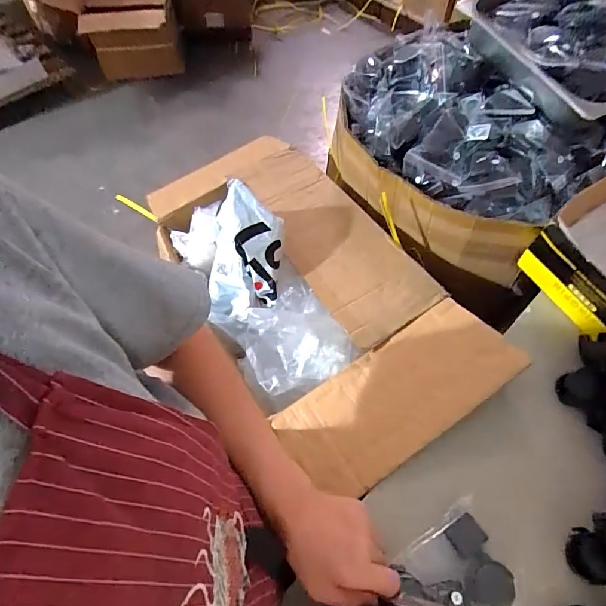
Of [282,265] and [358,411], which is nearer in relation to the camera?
[358,411]

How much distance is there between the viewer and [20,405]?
0.596 ft

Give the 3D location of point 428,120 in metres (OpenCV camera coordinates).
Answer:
(0.211, -0.305, 0.686)

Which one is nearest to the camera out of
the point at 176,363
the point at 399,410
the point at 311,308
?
the point at 176,363

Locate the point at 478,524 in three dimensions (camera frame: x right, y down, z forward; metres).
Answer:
(0.193, 0.243, 0.446)

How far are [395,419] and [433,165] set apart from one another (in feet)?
1.319

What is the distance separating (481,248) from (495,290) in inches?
3.80

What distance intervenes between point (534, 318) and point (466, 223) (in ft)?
0.573

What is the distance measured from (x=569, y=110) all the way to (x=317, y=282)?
0.486 m

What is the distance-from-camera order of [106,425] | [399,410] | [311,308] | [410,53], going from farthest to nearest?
[410,53], [311,308], [399,410], [106,425]

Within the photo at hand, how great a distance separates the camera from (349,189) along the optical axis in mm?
824

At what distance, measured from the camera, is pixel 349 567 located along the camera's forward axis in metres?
0.373

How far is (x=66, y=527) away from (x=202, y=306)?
216 mm

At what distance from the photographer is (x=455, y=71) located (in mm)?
735

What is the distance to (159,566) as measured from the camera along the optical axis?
0.711 ft

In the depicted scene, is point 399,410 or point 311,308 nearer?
point 399,410

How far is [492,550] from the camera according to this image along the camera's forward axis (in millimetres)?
432

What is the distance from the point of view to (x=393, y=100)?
71.2 centimetres

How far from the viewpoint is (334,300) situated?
2.153 feet

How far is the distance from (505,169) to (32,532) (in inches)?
27.14

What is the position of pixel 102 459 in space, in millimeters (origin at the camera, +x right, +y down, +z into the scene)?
(-97, 76, 208)

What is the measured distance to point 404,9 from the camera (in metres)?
2.397

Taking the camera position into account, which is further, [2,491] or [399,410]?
[399,410]
